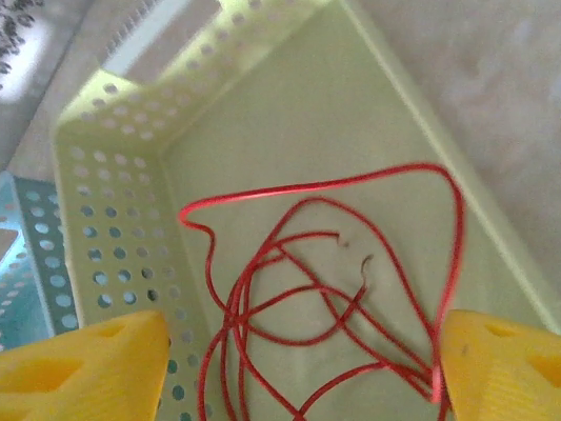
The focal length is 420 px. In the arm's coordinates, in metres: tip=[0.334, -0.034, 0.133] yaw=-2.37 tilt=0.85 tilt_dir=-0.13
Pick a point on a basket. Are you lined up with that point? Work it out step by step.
Basket: pixel (286, 92)
Spot straight below the gripper: (456, 287)
Gap right in the image ≈ -0.099 m
Gap up in the image ≈ 0.118 m
Image right, in the arm's axes = (cos(yaw), sin(yaw)) = (cos(-2.37), sin(-2.37)) = (-0.717, -0.697)
Image up, in the arm's axes = (-sin(yaw), cos(yaw)) = (0.697, -0.717)
Move = gap right × image right + gap up × image up = -0.099 × (-0.717, -0.697) + 0.118 × (0.697, -0.717) = (0.153, -0.016) m
New position = tip + move = (0.334, -0.034) + (0.153, -0.016) = (0.487, -0.050) m
Distance to move = √(0.153² + (-0.016)²) = 0.154 m
Lined up (within 0.02 m)? 0.154 ≥ 0.02, so no
